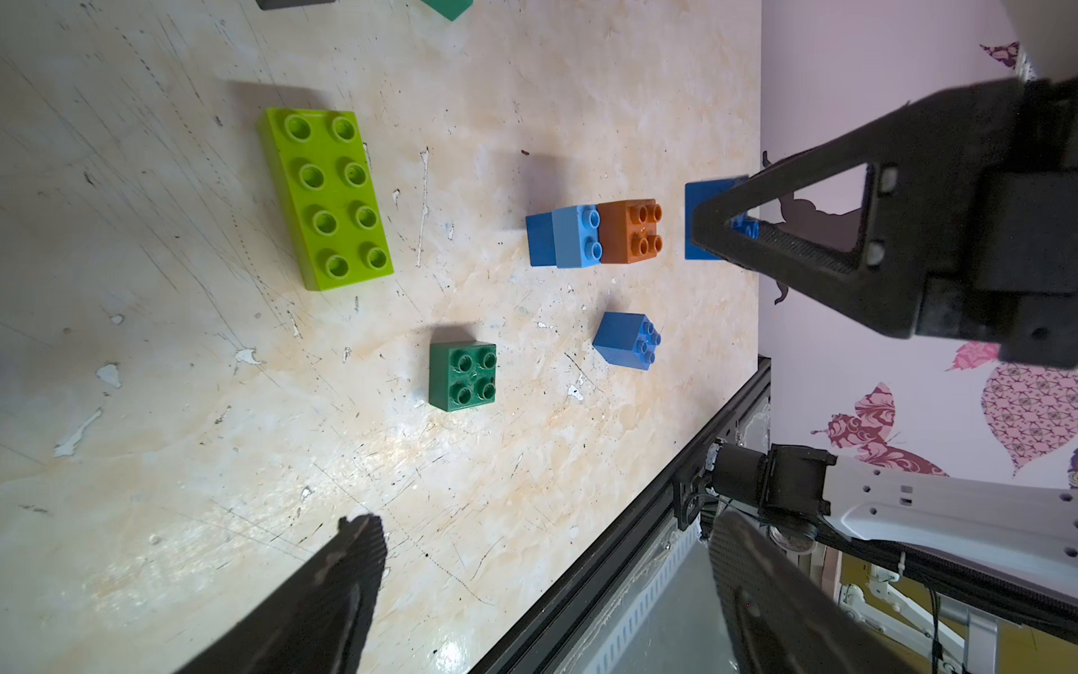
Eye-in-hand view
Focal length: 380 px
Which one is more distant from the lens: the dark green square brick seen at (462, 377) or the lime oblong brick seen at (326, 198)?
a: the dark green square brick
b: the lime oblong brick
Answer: a
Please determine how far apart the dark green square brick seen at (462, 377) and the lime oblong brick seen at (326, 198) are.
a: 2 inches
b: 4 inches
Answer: b
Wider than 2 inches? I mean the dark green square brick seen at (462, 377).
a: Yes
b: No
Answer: b
